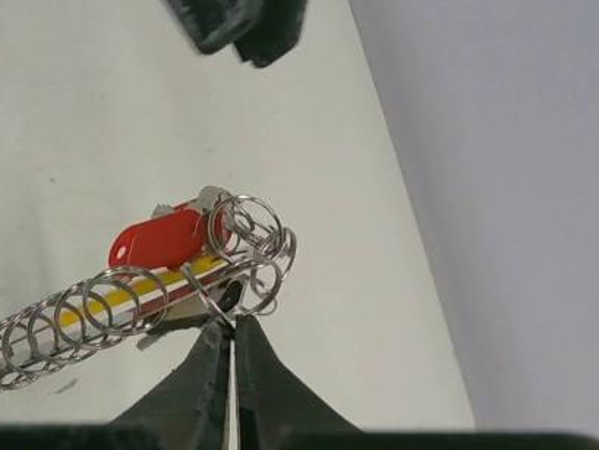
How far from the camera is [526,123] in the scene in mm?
638

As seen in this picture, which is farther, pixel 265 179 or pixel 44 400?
pixel 265 179

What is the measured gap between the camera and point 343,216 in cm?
57.9

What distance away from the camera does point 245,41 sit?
0.135 meters

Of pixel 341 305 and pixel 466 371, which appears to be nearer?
pixel 341 305

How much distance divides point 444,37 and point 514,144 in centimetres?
15.0

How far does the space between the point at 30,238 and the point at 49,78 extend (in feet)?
0.372

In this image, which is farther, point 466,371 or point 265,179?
point 466,371

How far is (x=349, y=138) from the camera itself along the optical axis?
0.632 m

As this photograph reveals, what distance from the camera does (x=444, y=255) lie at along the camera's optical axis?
0.697 m

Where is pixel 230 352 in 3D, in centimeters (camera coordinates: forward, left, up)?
(11.4, 1.4, -2.6)

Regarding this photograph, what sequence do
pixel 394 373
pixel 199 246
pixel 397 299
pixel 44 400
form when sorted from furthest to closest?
pixel 397 299, pixel 394 373, pixel 44 400, pixel 199 246

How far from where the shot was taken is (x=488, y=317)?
0.671 metres

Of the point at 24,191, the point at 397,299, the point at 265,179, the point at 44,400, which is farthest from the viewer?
the point at 397,299

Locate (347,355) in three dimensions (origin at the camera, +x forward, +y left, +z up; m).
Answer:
(0.514, -0.043, -0.118)

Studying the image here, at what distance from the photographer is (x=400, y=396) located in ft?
1.830

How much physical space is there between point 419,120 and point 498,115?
0.092 metres

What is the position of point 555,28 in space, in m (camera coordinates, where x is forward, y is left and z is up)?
(0.616, -0.258, 0.198)

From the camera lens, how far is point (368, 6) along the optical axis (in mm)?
745

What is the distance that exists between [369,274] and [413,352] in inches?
3.80

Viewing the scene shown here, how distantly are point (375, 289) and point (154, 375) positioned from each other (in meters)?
0.284

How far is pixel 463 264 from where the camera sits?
686mm
